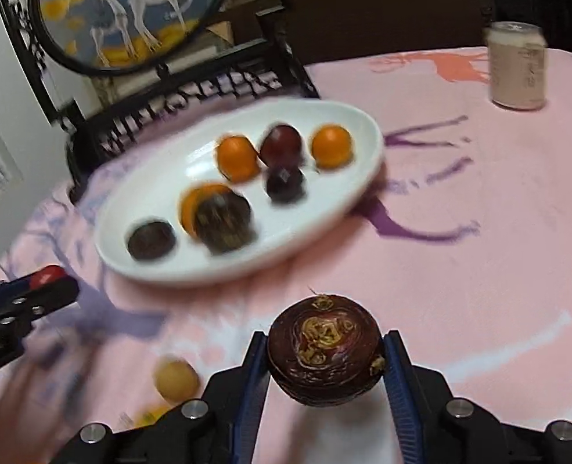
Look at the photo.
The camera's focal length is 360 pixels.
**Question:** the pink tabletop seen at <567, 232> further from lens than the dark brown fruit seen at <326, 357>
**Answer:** Yes

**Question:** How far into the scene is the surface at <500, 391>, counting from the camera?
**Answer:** 12.6 cm

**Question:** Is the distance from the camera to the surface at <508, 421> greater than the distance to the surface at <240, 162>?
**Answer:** No

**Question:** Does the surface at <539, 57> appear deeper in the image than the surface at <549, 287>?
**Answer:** Yes

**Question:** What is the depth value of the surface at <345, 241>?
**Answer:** 23.0 cm

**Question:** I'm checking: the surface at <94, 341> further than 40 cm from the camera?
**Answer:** No

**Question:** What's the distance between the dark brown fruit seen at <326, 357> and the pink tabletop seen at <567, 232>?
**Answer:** 17.8 cm

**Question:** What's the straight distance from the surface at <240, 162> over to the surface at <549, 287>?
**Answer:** 25.0 cm

